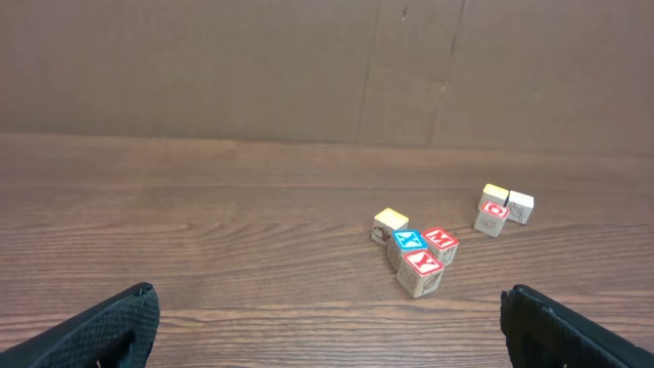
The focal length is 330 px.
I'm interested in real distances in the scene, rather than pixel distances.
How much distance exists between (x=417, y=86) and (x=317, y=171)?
0.250m

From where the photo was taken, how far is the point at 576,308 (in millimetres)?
326

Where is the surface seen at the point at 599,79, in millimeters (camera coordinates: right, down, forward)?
(525, -205, 636)

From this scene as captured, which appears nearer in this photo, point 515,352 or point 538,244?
point 515,352

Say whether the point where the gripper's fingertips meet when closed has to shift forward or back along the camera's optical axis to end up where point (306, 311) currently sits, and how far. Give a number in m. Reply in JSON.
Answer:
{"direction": "forward", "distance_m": 0.198}

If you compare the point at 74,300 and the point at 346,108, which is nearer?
the point at 74,300

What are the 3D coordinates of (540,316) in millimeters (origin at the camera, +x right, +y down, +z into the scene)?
(50, 31, 78)

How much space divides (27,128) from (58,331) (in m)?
0.694

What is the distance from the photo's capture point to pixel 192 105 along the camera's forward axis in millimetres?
574

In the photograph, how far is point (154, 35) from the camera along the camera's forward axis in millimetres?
515

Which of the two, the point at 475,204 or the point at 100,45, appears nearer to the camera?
the point at 475,204

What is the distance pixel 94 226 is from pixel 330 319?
0.276 metres

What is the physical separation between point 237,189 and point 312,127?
218mm

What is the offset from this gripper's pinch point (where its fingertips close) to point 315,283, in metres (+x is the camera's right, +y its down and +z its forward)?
(-0.012, 0.062, 0.226)

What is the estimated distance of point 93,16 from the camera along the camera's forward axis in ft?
1.624

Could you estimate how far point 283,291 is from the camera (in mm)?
309

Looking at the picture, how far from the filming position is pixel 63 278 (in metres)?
0.297

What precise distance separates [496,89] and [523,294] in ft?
2.076

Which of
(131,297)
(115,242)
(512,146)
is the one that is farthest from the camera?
(512,146)

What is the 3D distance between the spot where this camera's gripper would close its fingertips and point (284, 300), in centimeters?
22.1

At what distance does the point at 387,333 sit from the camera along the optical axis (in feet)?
0.926

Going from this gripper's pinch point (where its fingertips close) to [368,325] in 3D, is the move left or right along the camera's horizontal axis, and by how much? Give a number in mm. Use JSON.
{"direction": "right", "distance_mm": 36}

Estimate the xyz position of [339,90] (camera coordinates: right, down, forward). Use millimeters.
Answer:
(20, -167, 587)

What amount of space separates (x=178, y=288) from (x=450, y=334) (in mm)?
245

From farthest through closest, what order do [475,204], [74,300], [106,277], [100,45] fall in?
[100,45] > [475,204] > [106,277] > [74,300]

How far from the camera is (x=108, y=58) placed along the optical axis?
0.525 m

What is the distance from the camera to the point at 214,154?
535 millimetres
